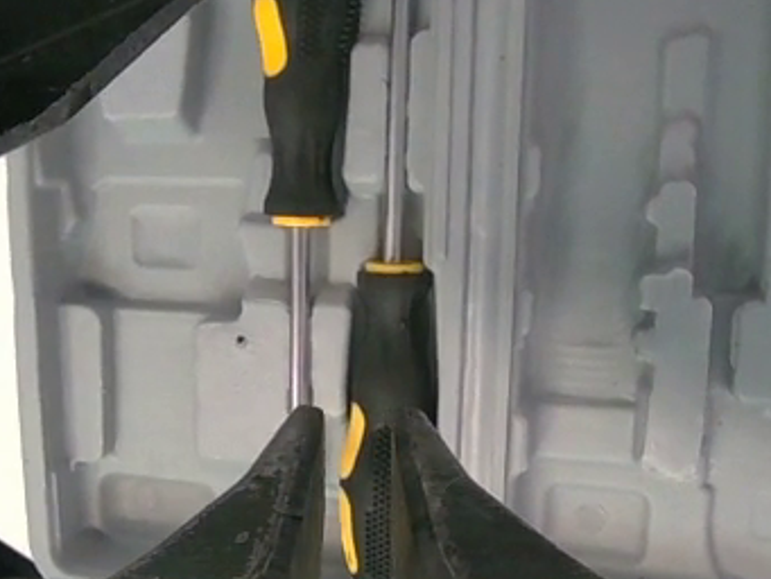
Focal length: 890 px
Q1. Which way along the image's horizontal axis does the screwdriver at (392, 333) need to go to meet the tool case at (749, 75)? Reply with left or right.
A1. right

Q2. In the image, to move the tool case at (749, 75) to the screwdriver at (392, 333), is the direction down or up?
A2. down

